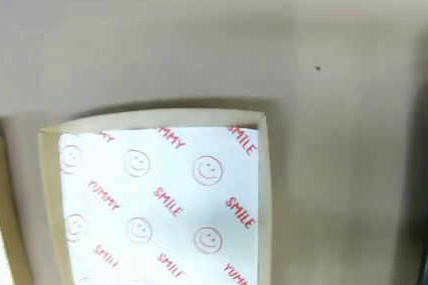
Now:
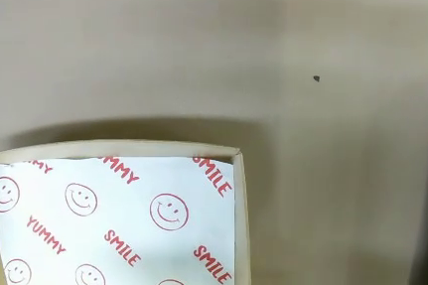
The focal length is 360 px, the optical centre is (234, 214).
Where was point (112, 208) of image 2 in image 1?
[162, 168]
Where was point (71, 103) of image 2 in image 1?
[131, 88]
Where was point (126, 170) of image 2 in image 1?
[175, 138]
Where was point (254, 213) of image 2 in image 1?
[273, 170]
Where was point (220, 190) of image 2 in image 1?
[248, 150]
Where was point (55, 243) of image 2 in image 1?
[110, 201]
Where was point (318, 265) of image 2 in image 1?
[323, 212]
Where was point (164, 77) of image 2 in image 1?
[206, 69]
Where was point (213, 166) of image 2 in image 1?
[242, 132]
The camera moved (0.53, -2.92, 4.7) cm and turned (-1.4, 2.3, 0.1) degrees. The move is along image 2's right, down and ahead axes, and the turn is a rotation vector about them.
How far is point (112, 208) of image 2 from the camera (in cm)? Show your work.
Match in image 1: (162, 168)
Lens distortion: too large to triangulate
Depth by eye ~ 16.0 cm
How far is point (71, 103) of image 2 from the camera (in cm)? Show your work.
Match in image 1: (131, 88)
Lens distortion: too large to triangulate
Depth by eye ~ 14.6 cm
